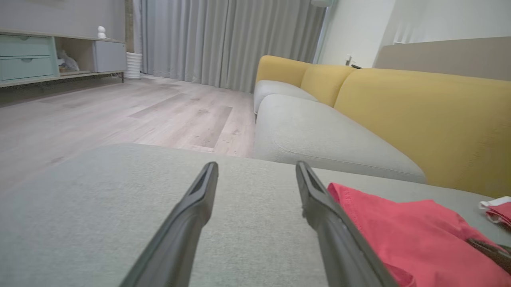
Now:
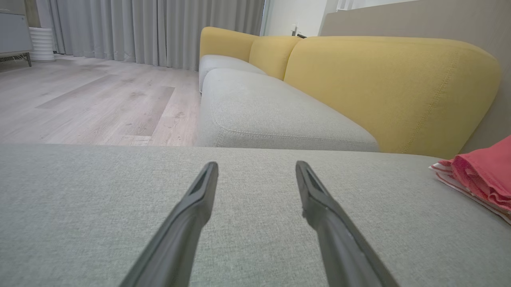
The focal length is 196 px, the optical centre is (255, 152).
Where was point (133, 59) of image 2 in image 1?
[199, 81]
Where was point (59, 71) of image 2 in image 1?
[144, 88]
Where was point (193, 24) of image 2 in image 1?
[253, 52]
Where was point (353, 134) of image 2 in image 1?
[399, 164]
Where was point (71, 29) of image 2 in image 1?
[155, 54]
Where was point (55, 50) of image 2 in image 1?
[140, 70]
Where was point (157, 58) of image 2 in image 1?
[219, 81]
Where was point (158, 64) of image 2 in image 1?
[219, 86]
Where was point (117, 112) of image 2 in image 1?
[187, 126]
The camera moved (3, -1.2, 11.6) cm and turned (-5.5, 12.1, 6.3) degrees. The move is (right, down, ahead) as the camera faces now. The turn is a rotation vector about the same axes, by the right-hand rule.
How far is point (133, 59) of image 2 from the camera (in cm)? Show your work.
In image 1: (199, 81)
Lens distortion: small
With the camera's turn undone = (199, 81) rotated by (5.5, -12.1, -6.3) degrees = (137, 61)
Shift in x = 137 - 133 = 4 px, too small to triangulate
Depth by eye ≈ 291.7 cm
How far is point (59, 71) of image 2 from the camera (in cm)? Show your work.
In image 1: (144, 88)
Lens distortion: too large to triangulate
Depth by eye ≈ 184.3 cm
